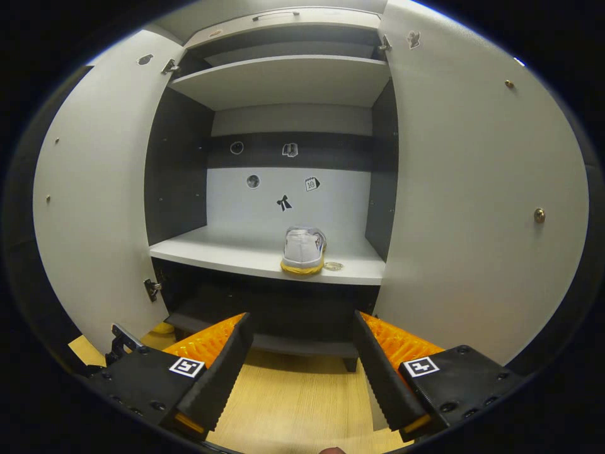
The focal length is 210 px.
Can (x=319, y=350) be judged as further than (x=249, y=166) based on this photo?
No

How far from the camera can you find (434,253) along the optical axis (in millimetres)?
166

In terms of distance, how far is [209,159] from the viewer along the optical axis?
1.802 ft

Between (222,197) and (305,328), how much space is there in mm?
476

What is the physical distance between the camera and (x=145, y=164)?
303 mm

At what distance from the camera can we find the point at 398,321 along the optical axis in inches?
8.41

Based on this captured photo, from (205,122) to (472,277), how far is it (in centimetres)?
69.5

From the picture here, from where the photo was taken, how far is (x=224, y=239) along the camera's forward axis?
1.529ft

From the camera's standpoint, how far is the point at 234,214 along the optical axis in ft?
1.922

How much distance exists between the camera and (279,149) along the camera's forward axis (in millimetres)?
529

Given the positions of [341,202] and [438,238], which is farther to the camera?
[341,202]

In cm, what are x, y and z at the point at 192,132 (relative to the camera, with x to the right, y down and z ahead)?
(-30.3, -29.7, 43.8)

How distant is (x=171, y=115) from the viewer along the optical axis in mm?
329

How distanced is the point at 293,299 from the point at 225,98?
0.681 metres

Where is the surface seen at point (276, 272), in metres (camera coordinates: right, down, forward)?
(-0.043, 0.084, 0.318)

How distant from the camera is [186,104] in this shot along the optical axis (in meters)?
0.369

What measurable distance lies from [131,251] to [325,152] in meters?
0.544

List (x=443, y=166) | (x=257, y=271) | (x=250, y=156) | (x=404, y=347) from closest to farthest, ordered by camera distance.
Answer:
(x=404, y=347) < (x=443, y=166) < (x=257, y=271) < (x=250, y=156)

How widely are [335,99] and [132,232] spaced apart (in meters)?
0.612

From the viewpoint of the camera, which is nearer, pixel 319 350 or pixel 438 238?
pixel 438 238

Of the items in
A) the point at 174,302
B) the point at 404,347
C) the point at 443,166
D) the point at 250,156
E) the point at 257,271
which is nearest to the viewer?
the point at 404,347

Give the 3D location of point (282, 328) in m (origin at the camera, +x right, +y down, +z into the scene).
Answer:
(-0.045, 0.261, 0.402)

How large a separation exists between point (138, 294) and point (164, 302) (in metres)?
0.095
